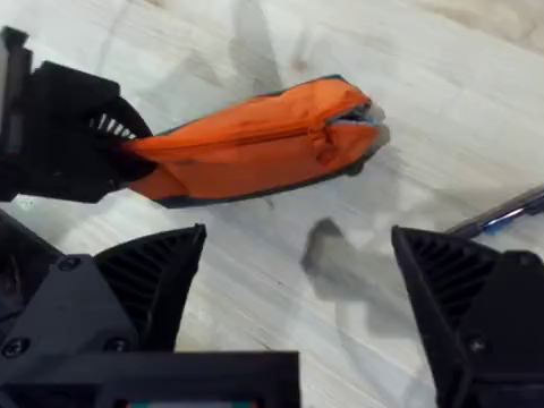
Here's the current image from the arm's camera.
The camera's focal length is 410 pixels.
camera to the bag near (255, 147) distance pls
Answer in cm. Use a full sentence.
The depth of the bag near (255, 147) is 30.7 cm.
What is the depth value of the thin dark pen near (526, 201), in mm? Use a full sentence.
From where the picture was taken, the thin dark pen near (526, 201) is about 314 mm away.
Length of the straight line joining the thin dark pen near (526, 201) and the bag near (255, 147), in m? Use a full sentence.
The direct distance between the thin dark pen near (526, 201) and the bag near (255, 147) works out to 0.215 m.
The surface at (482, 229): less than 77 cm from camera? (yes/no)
Yes.
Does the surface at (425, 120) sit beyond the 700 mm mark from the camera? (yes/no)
No.
